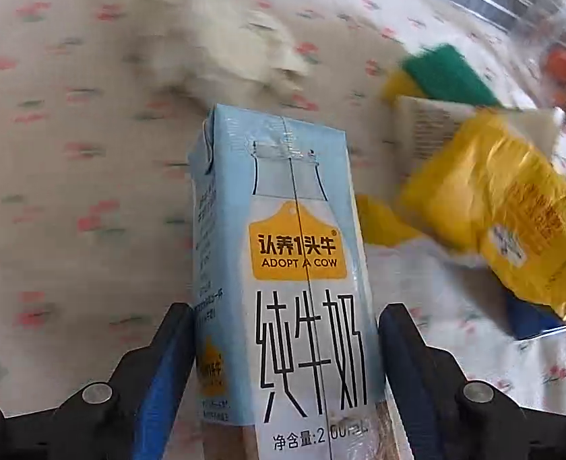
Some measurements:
Please tell me whether the spot at pixel (133, 330) or the spot at pixel (502, 312) is farther from the camera.
Answer: the spot at pixel (502, 312)
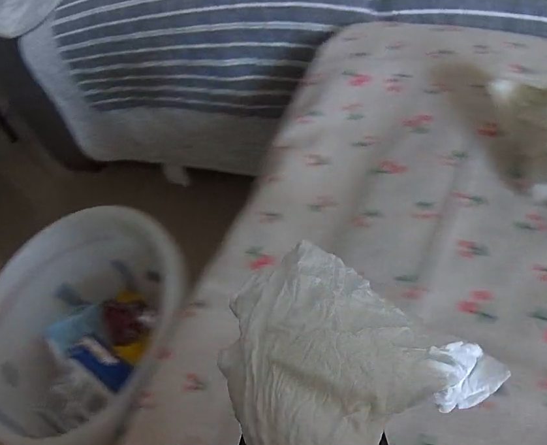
Please tell me whether the spot at pixel (534, 131) or the spot at pixel (304, 116) is farther from the camera.
Answer: the spot at pixel (304, 116)
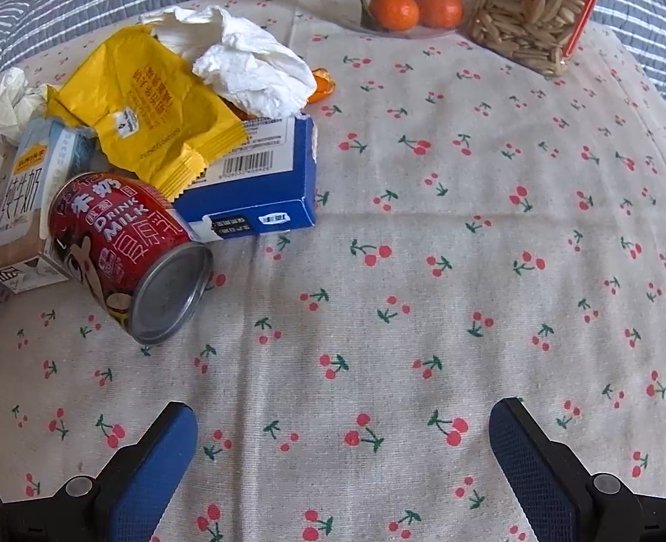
Please tell me whether the spot at pixel (436, 49) or the spot at pixel (185, 183) is farther from the camera.
Answer: the spot at pixel (436, 49)
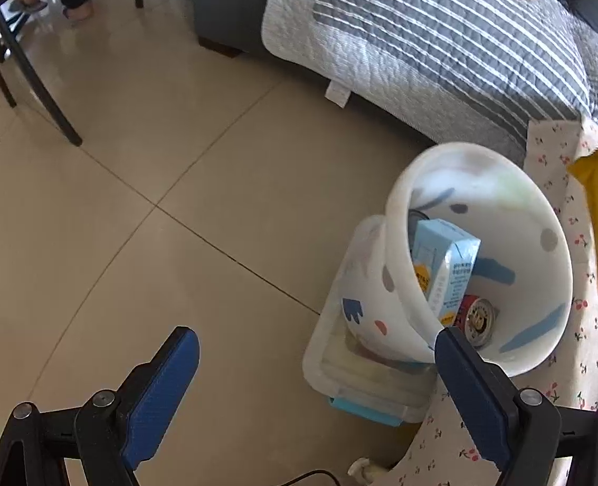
Please tell me whether the spot at pixel (449, 27) or the spot at pixel (168, 321) is farther from the camera.
Answer: the spot at pixel (168, 321)
